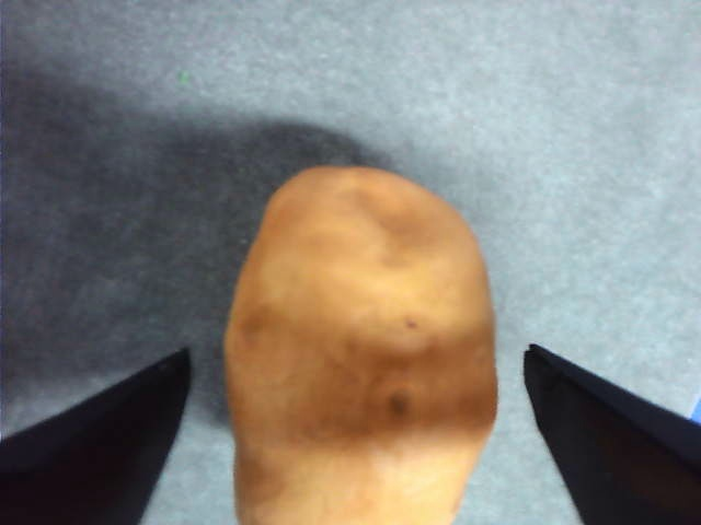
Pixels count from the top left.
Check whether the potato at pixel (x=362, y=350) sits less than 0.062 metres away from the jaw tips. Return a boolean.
True

